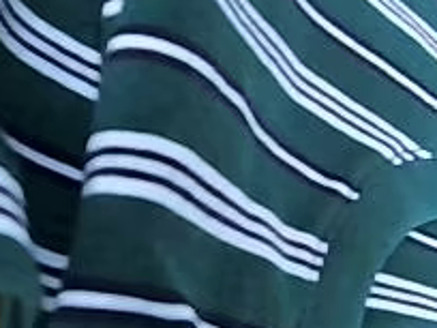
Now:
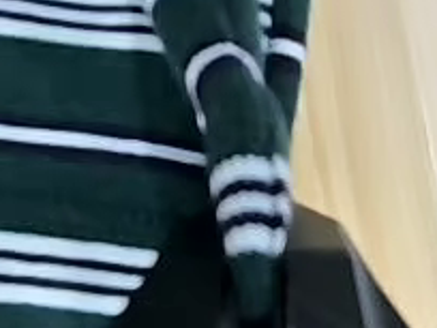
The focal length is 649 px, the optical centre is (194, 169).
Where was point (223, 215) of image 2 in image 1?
moved
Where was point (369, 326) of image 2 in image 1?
on the gripper
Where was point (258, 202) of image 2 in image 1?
moved
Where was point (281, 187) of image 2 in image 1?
moved
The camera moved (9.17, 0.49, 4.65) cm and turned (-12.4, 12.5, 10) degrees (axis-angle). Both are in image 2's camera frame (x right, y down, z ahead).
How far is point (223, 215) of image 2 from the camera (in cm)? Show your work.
Same point in image 1: it moved, so can't triangulate
Depth ≈ 7.6 cm
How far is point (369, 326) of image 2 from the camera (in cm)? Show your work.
Same point in image 1: it moves with the camera, so can't triangulate
Depth ≈ 6.5 cm
